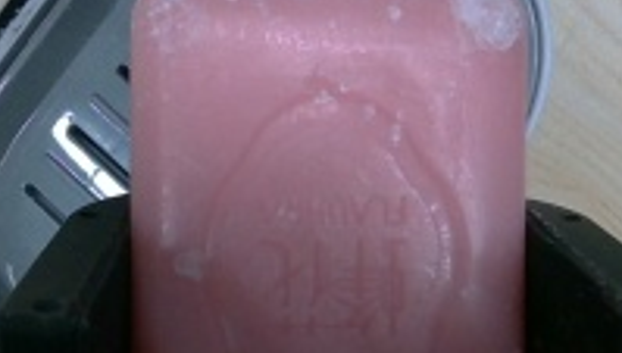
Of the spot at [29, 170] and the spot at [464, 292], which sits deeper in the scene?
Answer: the spot at [29, 170]
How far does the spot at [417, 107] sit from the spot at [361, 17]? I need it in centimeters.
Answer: 1.3 cm
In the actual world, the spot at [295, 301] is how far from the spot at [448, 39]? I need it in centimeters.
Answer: 3.7 cm
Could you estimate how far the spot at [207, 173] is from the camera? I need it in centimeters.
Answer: 8.3 cm
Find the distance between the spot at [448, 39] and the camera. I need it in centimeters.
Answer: 8.4 cm
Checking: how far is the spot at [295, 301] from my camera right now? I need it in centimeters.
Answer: 8.3 cm
